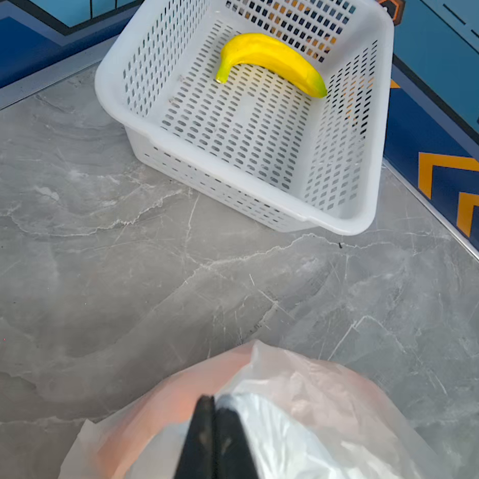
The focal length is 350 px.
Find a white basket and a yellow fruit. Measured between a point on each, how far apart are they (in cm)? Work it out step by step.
White basket: pixel (281, 152), depth ≈ 43.9 cm
Yellow fruit: pixel (257, 50), depth ≈ 45.7 cm
Gap in the image plane ≈ 13.3 cm
Depth gap = 45.7 - 43.9 = 1.8 cm
Total distance = sqrt(gap in the image plane^2 + depth gap^2) = sqrt(13.3^2 + 1.8^2) = 13.4 cm
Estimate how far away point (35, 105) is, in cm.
36.6
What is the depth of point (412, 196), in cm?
49.4
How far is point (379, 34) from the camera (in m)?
0.449
